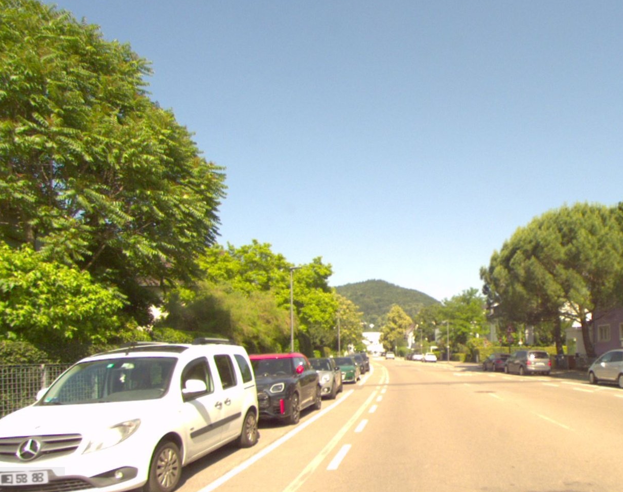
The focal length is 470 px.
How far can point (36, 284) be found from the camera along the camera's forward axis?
11.0 meters

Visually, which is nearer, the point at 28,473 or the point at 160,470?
the point at 28,473

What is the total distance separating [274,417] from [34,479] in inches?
215

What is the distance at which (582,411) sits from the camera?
33.8 feet

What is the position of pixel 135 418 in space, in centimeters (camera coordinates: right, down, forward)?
(-191, 193, 542)

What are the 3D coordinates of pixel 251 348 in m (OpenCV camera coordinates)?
(-2.71, 4.84, 22.73)

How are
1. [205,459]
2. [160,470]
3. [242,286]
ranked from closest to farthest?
[160,470], [205,459], [242,286]

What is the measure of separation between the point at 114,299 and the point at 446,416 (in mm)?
9513

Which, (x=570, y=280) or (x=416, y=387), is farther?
(x=570, y=280)

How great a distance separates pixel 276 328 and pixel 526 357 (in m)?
14.9

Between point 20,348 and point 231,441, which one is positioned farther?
point 20,348

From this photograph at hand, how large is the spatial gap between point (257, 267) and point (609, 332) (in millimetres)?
28439

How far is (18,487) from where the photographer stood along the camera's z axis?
4640 millimetres

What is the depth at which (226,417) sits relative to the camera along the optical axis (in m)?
7.02

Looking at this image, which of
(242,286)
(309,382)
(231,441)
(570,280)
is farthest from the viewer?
(242,286)

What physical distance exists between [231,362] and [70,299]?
6.33 meters

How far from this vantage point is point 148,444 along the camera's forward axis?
5.14 metres

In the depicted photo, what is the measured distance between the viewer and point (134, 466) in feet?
16.1

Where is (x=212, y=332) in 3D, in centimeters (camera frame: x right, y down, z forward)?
(-398, 371, 2062)

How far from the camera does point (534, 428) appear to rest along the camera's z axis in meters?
8.14

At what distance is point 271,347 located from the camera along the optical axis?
24.2 meters

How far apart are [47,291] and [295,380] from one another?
541 cm

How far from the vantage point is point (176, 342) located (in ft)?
51.1
